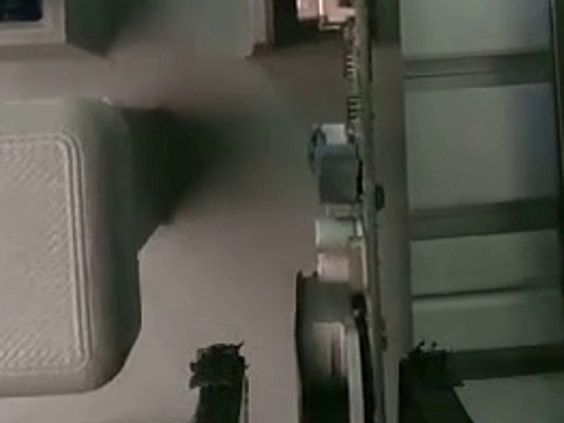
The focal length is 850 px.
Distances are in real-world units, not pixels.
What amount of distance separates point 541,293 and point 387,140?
6.0 cm

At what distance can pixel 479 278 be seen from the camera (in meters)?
0.23

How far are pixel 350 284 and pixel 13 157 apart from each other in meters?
0.09

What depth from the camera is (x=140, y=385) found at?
0.23 m

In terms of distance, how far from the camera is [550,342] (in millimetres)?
235

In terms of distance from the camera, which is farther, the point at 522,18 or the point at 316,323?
the point at 522,18

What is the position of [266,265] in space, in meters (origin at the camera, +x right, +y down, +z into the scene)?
(-0.004, 0.014, 0.226)

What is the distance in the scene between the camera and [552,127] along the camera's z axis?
0.23m

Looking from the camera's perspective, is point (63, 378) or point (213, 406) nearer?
point (63, 378)

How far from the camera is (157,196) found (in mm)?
219

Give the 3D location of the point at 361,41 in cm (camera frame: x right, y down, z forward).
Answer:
(1.4, -2.9, 14.4)

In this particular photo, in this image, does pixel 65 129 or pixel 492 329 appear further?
pixel 492 329

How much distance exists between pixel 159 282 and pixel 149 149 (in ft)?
0.12

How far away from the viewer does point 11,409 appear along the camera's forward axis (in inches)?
8.91

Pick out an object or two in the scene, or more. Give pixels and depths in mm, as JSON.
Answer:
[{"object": "gpu", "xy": [348, 166], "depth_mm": 152}]

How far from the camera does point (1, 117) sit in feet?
0.26

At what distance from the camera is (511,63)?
0.738 ft

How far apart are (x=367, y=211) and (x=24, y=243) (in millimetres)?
81
